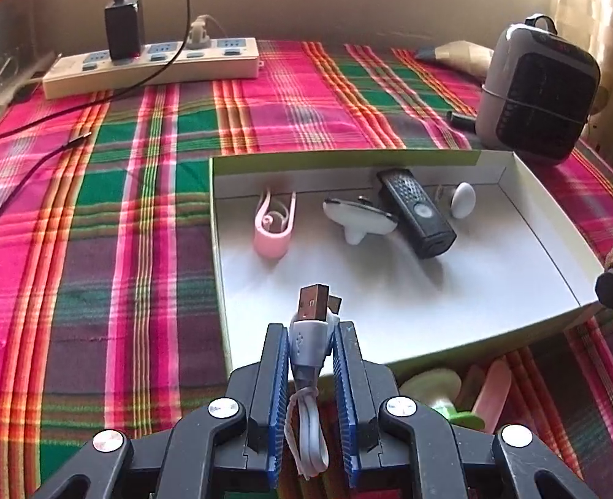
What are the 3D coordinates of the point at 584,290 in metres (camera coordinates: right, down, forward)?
(0.194, 0.030, 0.211)

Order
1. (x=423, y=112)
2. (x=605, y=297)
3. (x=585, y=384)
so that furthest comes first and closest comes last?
(x=423, y=112) > (x=585, y=384) > (x=605, y=297)

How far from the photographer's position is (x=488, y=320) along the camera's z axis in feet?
0.664

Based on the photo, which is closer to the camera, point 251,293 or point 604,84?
point 251,293

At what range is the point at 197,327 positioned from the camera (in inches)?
7.23

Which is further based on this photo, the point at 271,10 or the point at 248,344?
the point at 271,10

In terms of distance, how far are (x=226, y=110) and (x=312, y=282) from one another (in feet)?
0.646

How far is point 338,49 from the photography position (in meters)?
0.475

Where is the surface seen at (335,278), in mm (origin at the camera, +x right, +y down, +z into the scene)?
(16, 17, 212)

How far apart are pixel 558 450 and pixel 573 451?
0.012 meters

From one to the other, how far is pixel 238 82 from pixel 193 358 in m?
0.299

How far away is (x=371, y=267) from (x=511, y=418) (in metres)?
0.120

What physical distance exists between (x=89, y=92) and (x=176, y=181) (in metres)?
0.210

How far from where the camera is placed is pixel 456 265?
0.748 ft

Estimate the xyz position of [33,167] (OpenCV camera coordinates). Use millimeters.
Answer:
(-217, -63, 238)

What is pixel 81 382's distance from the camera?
0.506 feet

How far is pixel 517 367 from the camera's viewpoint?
0.604 ft

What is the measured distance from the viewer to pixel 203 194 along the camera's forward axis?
24.6cm

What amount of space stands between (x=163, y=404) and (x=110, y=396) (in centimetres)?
2.8

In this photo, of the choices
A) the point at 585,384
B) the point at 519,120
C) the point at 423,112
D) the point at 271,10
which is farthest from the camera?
the point at 271,10

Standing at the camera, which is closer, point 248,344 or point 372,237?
point 248,344

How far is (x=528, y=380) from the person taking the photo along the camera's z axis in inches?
7.05

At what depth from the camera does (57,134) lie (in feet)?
0.928
